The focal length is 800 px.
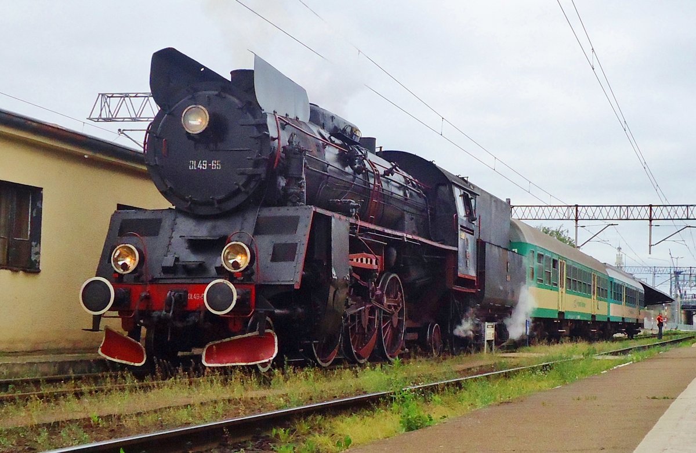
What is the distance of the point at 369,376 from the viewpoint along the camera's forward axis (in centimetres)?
972

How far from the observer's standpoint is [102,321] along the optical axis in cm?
1268

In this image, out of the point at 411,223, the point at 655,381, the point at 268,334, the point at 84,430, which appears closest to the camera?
the point at 84,430

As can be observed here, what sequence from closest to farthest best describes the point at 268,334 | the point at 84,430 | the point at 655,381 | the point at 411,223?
the point at 84,430 < the point at 268,334 < the point at 655,381 < the point at 411,223

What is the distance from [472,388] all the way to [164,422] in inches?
164

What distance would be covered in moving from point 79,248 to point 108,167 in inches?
54.8

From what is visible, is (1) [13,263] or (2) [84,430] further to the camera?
(1) [13,263]

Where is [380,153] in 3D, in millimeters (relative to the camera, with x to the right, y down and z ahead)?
(604, -1336, 14703)

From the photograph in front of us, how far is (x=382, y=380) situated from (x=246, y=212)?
2581 millimetres

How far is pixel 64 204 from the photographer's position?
11891mm

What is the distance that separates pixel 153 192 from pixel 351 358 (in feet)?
16.1

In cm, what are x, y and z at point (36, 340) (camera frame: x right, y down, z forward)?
(-439, 160, 1125)

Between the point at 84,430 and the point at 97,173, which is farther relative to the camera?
the point at 97,173

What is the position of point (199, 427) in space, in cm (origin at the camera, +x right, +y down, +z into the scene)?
(-103, 139, 553)

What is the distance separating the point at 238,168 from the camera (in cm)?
961

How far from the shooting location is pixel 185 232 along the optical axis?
974cm

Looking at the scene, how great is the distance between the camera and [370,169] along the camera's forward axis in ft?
39.6

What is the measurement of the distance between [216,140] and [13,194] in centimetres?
344

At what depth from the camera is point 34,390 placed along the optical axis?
8242 millimetres

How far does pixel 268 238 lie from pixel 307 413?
9.54ft

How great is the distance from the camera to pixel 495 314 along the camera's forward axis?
1702 cm

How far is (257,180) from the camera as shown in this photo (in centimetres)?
947

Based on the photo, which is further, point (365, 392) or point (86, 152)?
point (86, 152)
